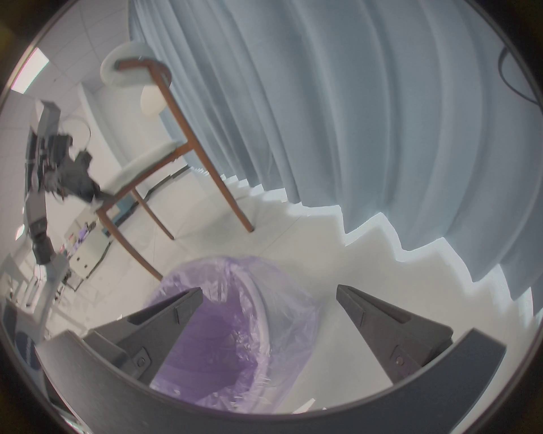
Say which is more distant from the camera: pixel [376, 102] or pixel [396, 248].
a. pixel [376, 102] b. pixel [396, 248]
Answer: b
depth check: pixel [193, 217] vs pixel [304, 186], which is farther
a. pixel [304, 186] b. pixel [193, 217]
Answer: b
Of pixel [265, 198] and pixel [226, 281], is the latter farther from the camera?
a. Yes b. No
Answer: b
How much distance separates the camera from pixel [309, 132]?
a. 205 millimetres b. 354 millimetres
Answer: b
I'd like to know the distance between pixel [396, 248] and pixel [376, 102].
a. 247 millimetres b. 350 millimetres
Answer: b
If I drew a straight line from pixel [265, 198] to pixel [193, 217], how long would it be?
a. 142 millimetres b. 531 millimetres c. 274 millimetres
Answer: b
